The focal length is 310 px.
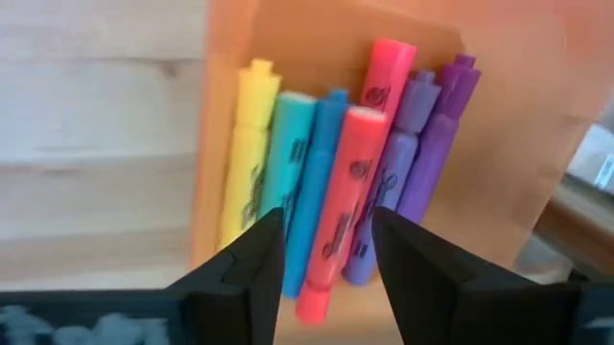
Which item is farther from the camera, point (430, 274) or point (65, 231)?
point (65, 231)

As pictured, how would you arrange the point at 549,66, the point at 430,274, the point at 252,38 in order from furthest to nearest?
the point at 549,66
the point at 252,38
the point at 430,274

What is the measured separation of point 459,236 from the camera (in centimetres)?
20.0

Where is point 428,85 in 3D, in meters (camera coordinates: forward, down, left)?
(0.140, -0.038, -0.055)

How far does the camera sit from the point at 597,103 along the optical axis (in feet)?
0.57

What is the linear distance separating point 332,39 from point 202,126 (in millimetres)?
74

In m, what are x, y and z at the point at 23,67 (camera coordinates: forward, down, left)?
(0.130, -0.044, 0.119)

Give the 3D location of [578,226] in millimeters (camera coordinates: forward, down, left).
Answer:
(150, 27, -132)

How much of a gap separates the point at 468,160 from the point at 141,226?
187 mm

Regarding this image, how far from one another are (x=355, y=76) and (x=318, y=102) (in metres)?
0.03

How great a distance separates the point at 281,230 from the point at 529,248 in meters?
0.20

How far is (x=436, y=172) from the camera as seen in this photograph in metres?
0.16

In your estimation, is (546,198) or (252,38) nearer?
(252,38)

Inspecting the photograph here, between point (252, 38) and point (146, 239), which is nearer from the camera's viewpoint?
point (252, 38)

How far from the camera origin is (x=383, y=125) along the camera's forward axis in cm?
13.2

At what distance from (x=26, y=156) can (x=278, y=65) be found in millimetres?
126

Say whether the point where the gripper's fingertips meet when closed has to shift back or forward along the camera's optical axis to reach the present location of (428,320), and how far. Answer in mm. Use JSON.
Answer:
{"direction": "back", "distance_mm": 36}

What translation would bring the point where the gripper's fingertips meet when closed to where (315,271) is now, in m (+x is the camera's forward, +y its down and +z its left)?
(0.047, 0.032, 0.006)

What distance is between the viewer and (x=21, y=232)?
0.16 metres

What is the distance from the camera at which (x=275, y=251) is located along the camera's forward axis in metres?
0.08

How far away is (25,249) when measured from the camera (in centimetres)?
16.5

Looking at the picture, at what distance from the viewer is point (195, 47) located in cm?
13.7

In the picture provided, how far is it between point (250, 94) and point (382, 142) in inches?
2.44

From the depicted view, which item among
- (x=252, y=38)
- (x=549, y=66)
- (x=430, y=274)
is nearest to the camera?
(x=430, y=274)

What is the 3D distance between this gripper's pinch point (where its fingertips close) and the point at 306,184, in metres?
0.04

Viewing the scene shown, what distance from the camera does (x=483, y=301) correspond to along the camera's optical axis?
2.13 inches

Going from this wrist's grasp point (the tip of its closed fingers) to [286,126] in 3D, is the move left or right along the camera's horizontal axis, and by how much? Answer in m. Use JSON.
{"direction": "left", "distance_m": 0.019}
